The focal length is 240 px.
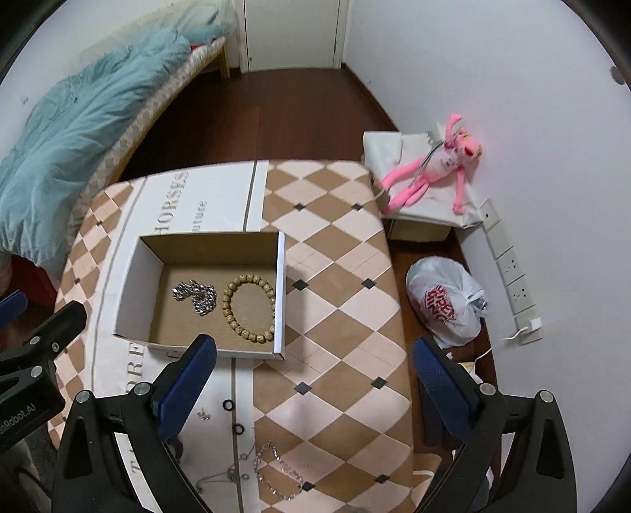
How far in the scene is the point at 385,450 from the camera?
20.7 cm

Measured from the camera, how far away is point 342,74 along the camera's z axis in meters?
1.686

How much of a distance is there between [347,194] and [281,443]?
0.347 metres

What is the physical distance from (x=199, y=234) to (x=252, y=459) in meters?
0.253

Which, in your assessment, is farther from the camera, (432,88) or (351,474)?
(432,88)

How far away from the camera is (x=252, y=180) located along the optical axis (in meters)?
0.368

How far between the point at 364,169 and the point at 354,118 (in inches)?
45.35

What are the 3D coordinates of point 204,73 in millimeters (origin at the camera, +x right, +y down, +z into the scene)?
(-1025, -1841, 1561)

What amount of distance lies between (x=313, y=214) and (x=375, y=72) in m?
1.505

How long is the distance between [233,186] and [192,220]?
0.284 ft

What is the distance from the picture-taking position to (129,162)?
41.03 inches

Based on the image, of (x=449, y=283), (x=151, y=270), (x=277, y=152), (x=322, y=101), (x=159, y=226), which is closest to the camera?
(x=151, y=270)

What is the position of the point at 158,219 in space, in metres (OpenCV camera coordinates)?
(-0.248, -0.078, 0.327)

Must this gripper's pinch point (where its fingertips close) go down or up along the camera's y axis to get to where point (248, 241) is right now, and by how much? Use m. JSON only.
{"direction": "up", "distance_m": 0.065}

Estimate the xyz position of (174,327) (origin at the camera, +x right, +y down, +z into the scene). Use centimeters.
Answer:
(-17.0, 7.2, 25.7)

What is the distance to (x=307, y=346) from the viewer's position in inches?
10.25

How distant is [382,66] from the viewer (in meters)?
1.052

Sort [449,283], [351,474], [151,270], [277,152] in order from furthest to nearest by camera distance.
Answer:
[277,152] > [449,283] > [151,270] > [351,474]

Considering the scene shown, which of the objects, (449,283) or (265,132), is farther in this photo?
(265,132)

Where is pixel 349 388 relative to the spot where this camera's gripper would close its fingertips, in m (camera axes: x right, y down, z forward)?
(0.038, 0.094, 0.111)

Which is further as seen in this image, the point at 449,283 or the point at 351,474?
the point at 449,283

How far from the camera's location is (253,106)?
1.300 metres

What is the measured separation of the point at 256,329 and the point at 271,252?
0.292 feet

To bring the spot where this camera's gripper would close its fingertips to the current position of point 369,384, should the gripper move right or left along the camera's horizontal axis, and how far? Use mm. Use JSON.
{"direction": "right", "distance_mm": 61}

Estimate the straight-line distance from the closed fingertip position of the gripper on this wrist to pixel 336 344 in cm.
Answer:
14.4

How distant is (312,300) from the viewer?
11.21 inches

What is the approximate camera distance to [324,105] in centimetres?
133.0
